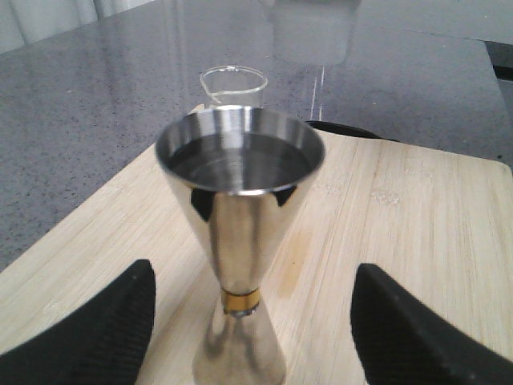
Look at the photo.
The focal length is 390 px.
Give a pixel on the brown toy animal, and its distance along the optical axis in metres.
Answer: not in this picture
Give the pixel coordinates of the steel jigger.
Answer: x=241, y=233
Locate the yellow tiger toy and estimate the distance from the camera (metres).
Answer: not in this picture
